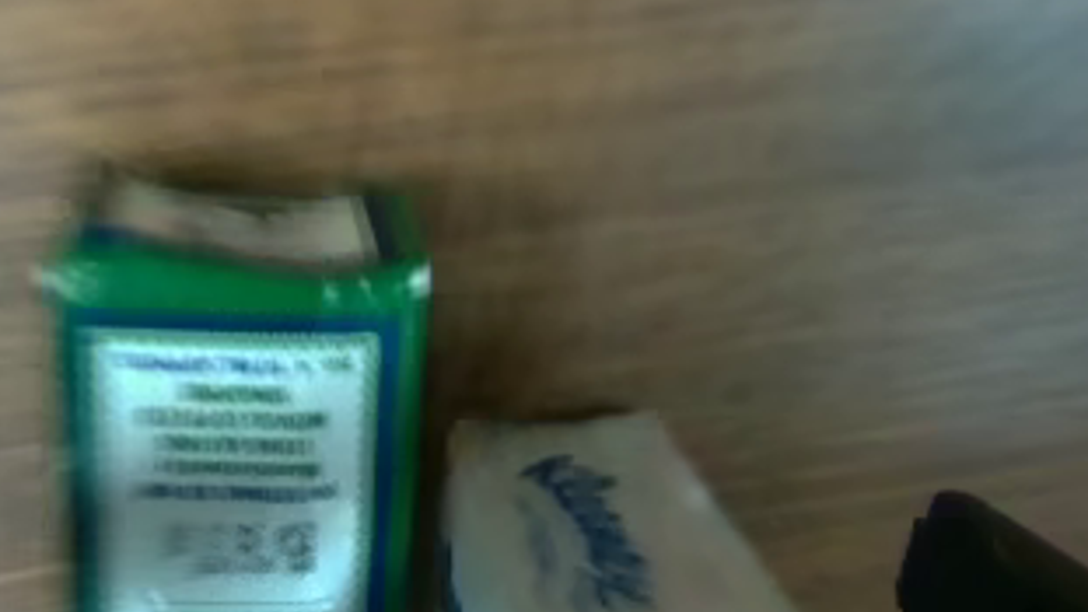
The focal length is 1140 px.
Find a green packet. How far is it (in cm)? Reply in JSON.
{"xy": [236, 299], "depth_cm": 9.2}
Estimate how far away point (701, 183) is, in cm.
12.0
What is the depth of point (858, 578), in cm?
13.6
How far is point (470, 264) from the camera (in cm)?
11.9
